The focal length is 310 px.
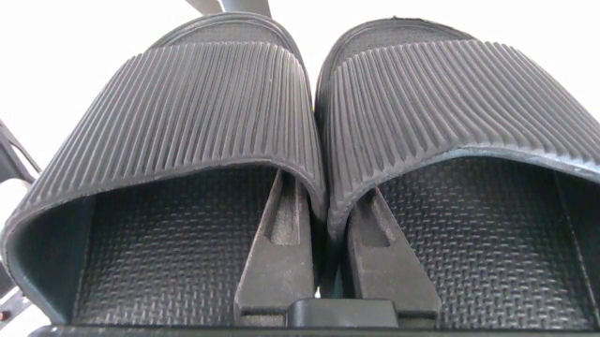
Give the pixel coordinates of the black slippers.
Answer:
(225, 111)

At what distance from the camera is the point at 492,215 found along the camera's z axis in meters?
0.105
